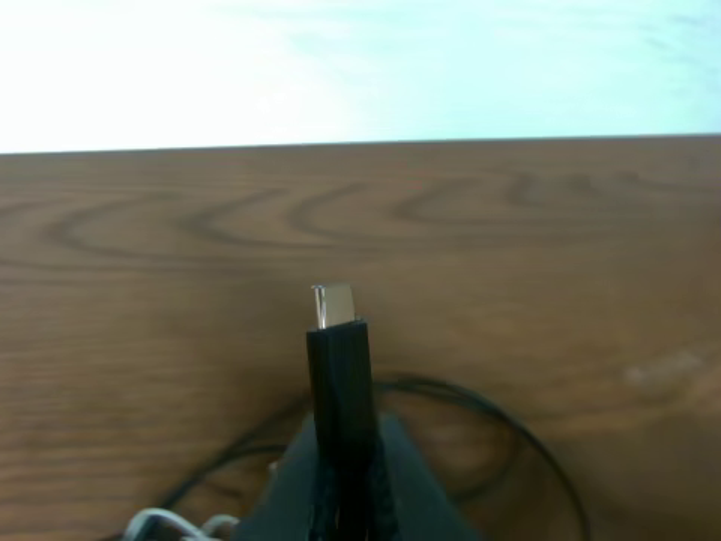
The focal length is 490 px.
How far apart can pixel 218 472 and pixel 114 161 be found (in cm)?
31.2

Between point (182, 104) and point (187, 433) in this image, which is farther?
point (182, 104)

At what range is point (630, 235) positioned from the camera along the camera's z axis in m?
0.527

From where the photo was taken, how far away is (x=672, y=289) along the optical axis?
490 mm

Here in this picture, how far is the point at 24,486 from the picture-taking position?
0.293 meters

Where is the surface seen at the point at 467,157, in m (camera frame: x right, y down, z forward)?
(0.122, -0.129, 0.558)

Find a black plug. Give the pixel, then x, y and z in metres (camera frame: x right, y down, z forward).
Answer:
[338, 368], at (-0.004, 0.016, 0.081)

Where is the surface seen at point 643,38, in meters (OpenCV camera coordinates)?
(0.302, -0.248, 0.519)

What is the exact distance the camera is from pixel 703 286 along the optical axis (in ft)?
1.643

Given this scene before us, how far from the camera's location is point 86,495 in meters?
0.296

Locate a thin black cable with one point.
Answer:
(533, 441)

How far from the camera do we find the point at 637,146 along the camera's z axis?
2.080 ft

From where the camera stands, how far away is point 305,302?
15.98 inches

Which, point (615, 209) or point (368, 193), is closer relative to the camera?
point (368, 193)

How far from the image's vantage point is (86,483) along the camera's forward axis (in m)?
0.300

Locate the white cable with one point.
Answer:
(152, 514)

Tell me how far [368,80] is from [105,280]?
0.994 ft

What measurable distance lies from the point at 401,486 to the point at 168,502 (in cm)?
29.0

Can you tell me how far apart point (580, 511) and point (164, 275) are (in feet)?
1.186

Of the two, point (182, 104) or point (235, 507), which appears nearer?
point (235, 507)
